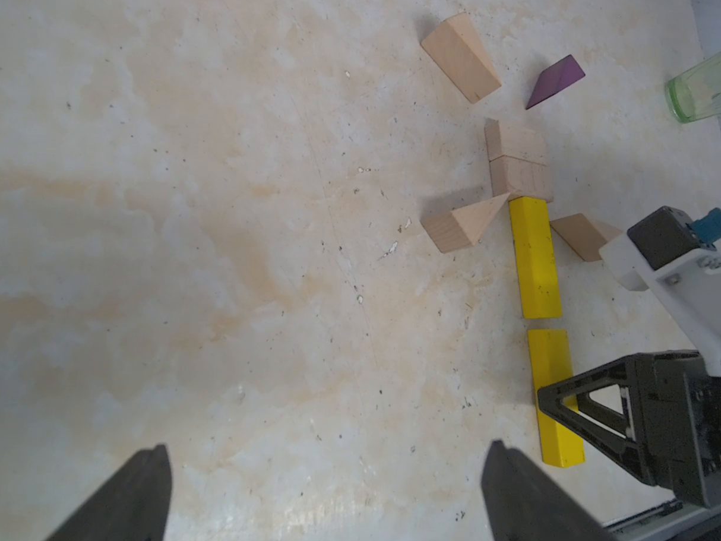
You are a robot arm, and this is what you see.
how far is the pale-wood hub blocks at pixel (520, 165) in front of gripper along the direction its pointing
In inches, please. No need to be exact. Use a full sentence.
Projected onto the approach axis, the distance from the fingertips to the pale-wood hub blocks at pixel (520, 165) comes to 9 in.
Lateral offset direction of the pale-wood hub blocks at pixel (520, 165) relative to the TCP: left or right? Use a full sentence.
In the photo, the pale-wood hub blocks at pixel (520, 165) is found to the right of the gripper.
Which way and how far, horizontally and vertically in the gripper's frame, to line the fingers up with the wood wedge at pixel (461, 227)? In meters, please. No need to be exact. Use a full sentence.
The in-plane displacement from the gripper axis to the wood wedge at pixel (461, 227) amounts to 0.10 m to the right and 0.03 m down.
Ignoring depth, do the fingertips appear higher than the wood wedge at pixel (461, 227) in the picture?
No.
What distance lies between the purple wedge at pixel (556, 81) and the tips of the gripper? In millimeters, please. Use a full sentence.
Measured at the fingertips, my distance to the purple wedge at pixel (556, 81) is 377 mm.
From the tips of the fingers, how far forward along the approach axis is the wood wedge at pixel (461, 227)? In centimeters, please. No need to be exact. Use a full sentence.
Measured along the approach axis, the fingertips are short of the wood wedge at pixel (461, 227) by 16 cm.
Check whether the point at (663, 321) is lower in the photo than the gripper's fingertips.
No.
